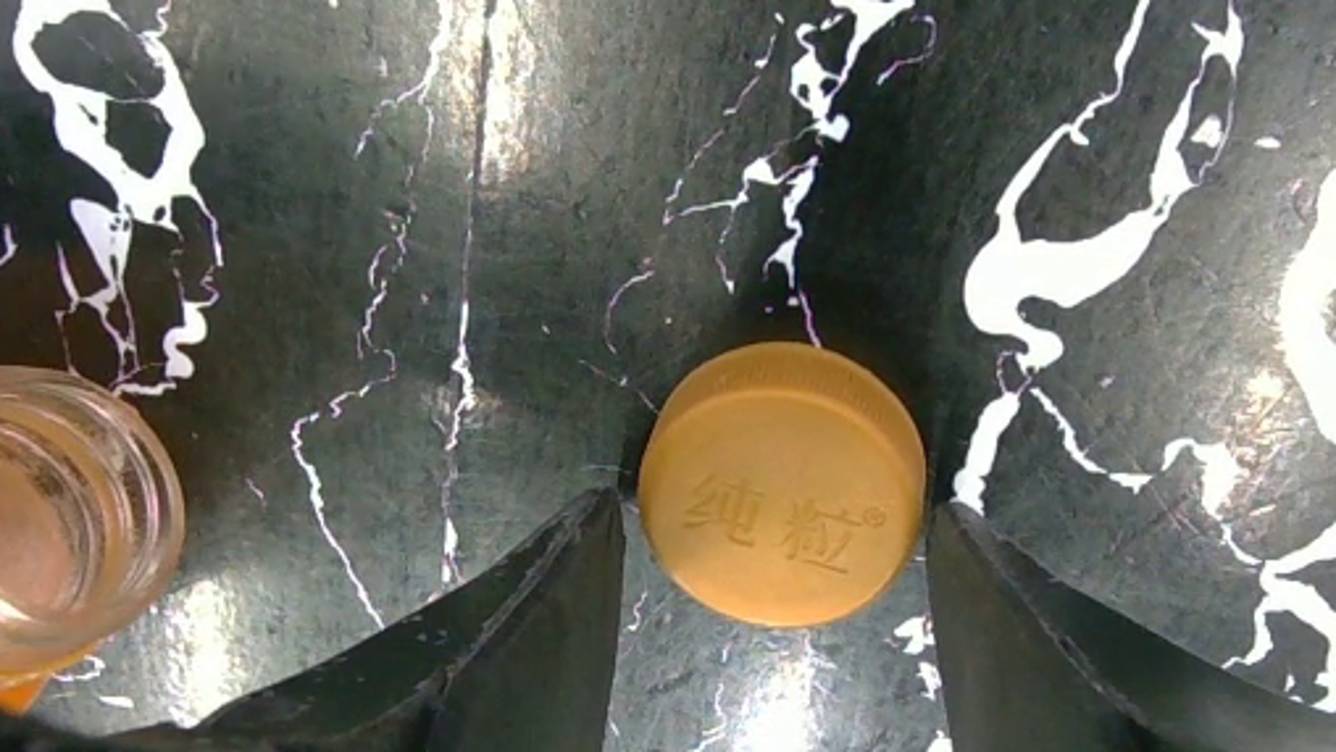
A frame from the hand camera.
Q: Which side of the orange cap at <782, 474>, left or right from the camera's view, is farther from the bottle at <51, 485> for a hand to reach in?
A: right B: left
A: A: right
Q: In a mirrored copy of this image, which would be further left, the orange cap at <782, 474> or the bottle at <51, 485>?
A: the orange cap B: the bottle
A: A: the orange cap
